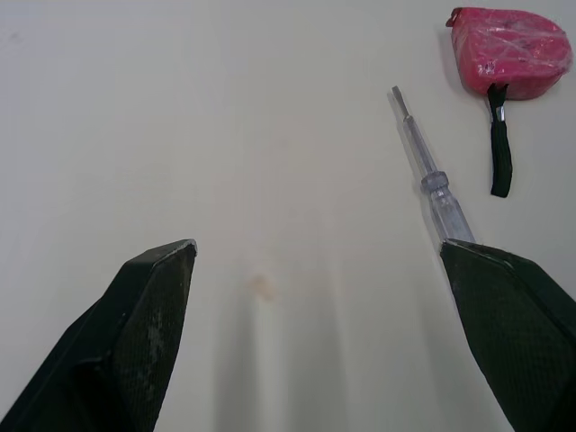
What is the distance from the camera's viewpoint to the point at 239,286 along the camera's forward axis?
0.488 feet

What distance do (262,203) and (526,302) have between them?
0.382ft

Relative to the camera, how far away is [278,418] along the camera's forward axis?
12.9cm

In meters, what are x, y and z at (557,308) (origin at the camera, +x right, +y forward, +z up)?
(0.047, 0.062, -0.016)

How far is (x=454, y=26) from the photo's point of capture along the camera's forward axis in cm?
21.4

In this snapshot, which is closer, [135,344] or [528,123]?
[135,344]

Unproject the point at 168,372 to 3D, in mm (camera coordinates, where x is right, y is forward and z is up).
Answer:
(-28, 78, -34)

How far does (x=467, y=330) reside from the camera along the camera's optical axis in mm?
88

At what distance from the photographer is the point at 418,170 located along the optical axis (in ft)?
0.568

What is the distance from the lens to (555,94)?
0.641 ft

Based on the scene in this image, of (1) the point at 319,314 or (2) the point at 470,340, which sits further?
(1) the point at 319,314

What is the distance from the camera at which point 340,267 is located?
153 millimetres

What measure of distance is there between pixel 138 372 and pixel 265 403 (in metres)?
0.081

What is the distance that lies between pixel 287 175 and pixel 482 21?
14.9 centimetres

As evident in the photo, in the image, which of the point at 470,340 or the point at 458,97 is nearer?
the point at 470,340

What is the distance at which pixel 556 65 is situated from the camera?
0.186 meters

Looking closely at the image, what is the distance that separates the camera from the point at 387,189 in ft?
0.552

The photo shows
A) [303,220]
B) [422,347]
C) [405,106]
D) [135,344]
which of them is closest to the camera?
[135,344]

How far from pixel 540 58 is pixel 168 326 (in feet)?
0.728

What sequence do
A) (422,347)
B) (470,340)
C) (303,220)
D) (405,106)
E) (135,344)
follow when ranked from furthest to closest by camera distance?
(405,106) > (303,220) > (422,347) > (470,340) > (135,344)

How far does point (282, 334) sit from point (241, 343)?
0.054ft

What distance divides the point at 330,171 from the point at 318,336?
7.7cm

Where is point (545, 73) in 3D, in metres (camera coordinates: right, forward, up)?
(0.133, 0.185, 0.076)
